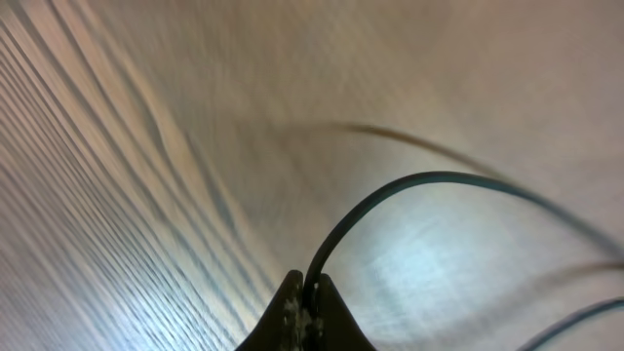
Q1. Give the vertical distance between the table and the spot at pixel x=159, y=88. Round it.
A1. Roughly 0 inches.

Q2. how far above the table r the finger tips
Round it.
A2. Roughly 2 inches.

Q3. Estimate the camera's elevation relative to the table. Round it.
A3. Roughly 6 inches.

